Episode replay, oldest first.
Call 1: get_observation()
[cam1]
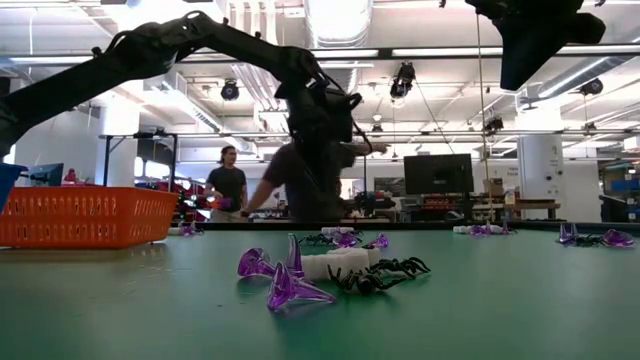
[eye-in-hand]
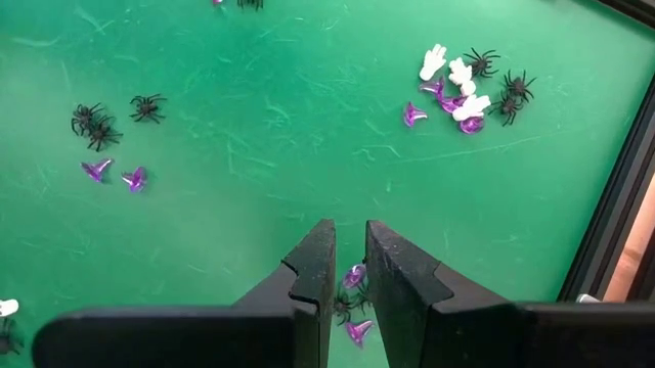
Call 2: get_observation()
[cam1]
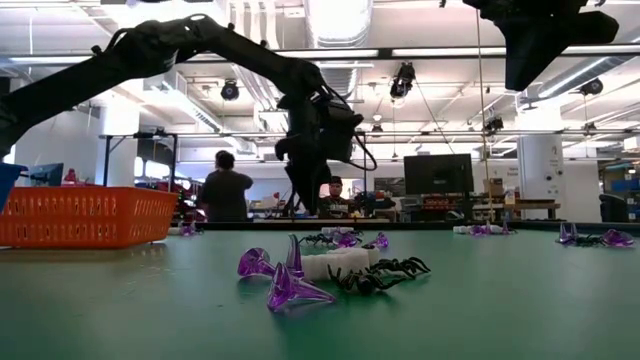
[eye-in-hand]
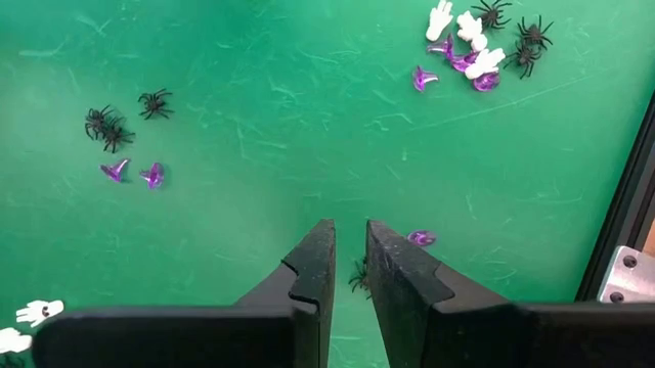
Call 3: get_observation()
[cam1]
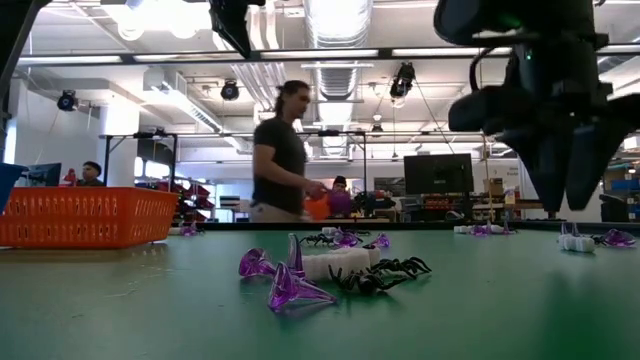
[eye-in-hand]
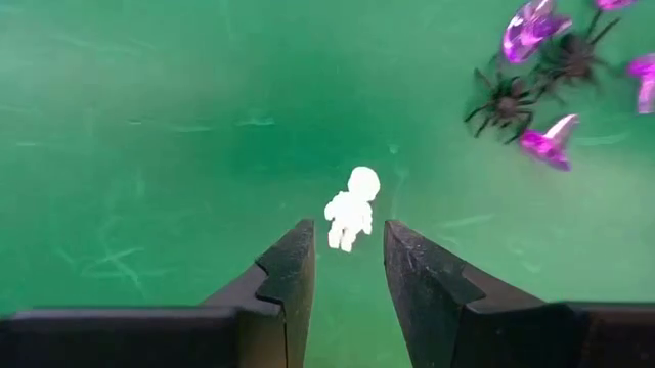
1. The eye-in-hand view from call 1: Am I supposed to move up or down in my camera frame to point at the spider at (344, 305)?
Down, in the camera frame.
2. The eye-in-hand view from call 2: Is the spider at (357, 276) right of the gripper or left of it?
I'd say right.
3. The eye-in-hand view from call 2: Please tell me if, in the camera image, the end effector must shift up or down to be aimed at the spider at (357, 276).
It's down.
